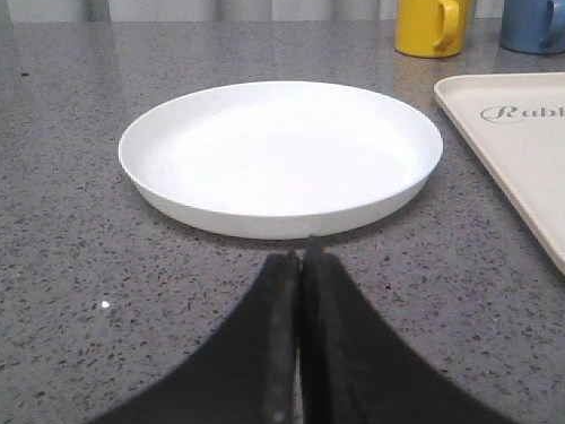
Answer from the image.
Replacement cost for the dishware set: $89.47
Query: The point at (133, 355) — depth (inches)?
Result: 8.2 inches
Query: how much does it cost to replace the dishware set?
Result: $89.47
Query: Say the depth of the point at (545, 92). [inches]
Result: 17.0 inches
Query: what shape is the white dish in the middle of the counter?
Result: round, with a raised rim
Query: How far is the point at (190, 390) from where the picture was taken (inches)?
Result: 2.8 inches
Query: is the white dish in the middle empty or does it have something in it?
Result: empty
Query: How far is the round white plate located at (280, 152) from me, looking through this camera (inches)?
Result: 13.9 inches
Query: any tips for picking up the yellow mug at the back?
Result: Grip it by the handle or around the body and keep it level in case there's something in it.
